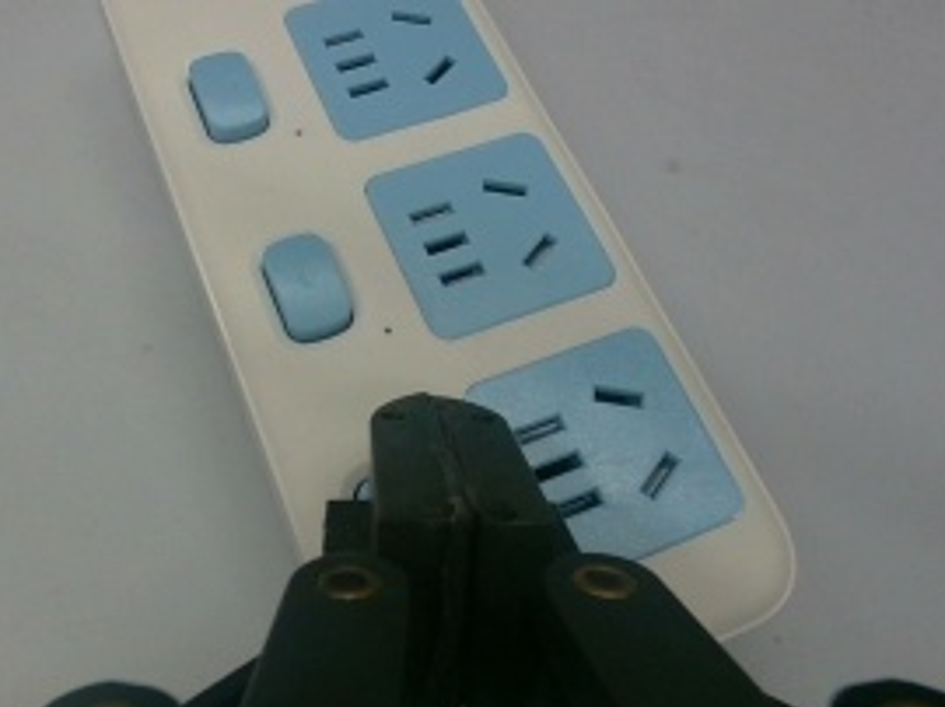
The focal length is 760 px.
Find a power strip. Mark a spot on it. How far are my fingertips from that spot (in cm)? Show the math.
Where the fingertips would meet: at (422, 463), depth ≈ 11.2 cm
Power strip: at (418, 267), depth ≈ 12.7 cm
Forward = object depth - fingertip depth = 12.7 - 11.2 = 1.5 cm
Right of the fingertips ≈ 0.0 cm
Down from the fingertips ≈ -3.2 cm
Total distance = √(forward² + right² + down²) = √(1.5² + 0.0² + (-3.2)²) = 3.5 cm
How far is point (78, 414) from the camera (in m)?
0.147
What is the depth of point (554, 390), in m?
0.120
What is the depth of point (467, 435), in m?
0.089
